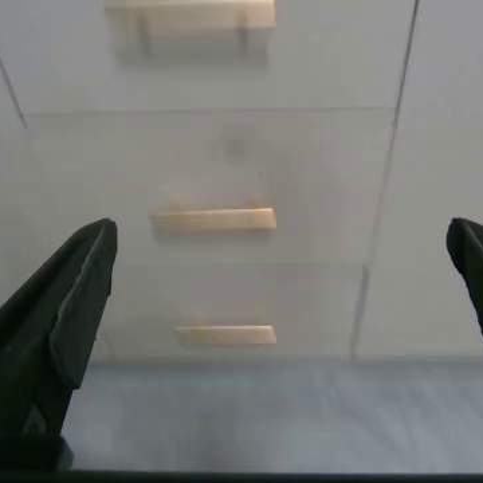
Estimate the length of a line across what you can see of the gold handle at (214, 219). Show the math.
Actual size ≈ 14.2 cm
Opposite edges: (153, 222), (275, 218)
Size in the image = √((275 − 153)² + (222 − 218)²) = 122 px
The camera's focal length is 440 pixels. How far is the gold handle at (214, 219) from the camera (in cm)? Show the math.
Depth = focal length × actual size ÷ size in the image = 440 × 14.2 ÷ 122 = 51.2 cm
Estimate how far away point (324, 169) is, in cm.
46.3
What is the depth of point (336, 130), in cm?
43.3
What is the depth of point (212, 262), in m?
0.55
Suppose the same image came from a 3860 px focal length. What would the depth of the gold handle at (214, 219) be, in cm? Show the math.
Depth = focal length × actual size ÷ size in the image = 3860 × 14.2 ÷ 122 = 449.3 cm
